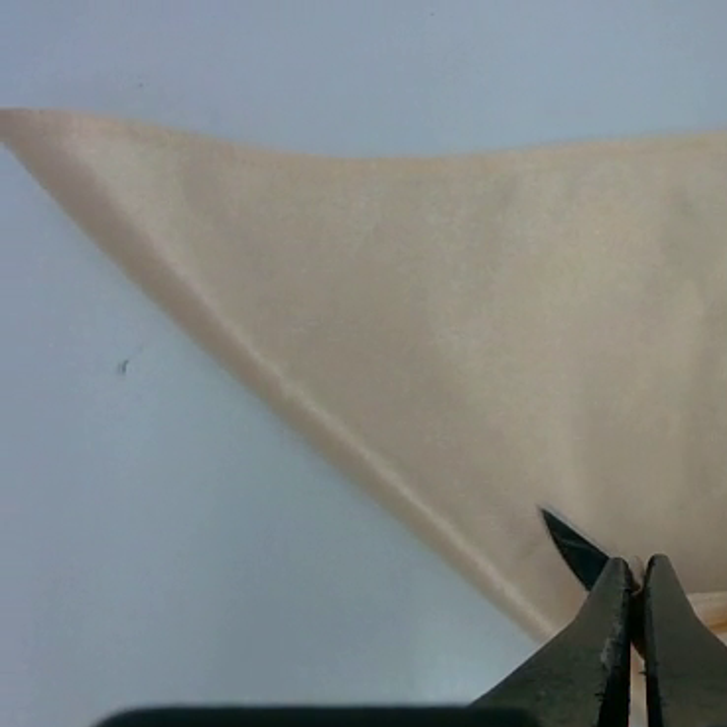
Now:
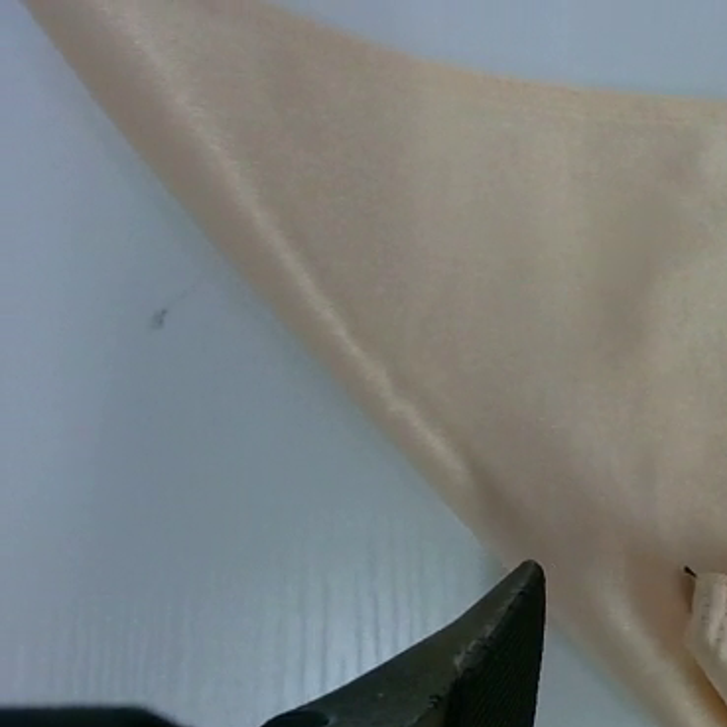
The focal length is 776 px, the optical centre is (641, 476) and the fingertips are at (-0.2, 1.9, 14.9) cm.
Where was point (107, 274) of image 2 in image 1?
[84, 341]
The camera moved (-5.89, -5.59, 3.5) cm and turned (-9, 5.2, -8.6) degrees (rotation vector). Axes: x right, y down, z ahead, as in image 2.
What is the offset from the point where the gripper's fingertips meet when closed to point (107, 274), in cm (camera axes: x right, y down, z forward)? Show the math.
Same point in image 1: (84, 341)
Lens distortion: small
With the camera's turn undone = (84, 341) rotated by (9, -5.2, 8.6) degrees = (-24, 95)
Parallax in y = 95 - 274 = -179 px
Pixels from centre = 95 - 476 = -381 px
Depth = (focal length * move down - pixels from centre * move ahead) / parallax = (776 * (-5.59) - (-381) * 3.5) / (-179) = (-4337.84 - (-1333.5)) / (-179) = -3004.34 / (-179) = 16.8 cm
Right of the camera = (x - centre x) * depth / focal length = (107 - 641) * 16.8 / 776 = -11.6 cm
Down from the camera = (y - centre y) * depth / focal length = (274 - 476) * 16.8 / 776 = -4.4 cm
From the fingertips = (right, down, depth) - fingertips = (-11.6, -4.4, 16.8) - (-0.2, 1.9, 14.9) = (-11.4, -6.3, 1.9) cm
Between the fingers? no
